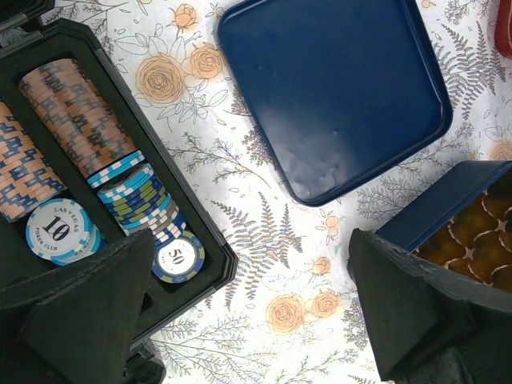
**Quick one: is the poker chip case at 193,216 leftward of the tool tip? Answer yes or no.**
yes

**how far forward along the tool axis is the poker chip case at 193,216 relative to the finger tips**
0.067 m

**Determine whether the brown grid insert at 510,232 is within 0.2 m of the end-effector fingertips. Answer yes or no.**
no

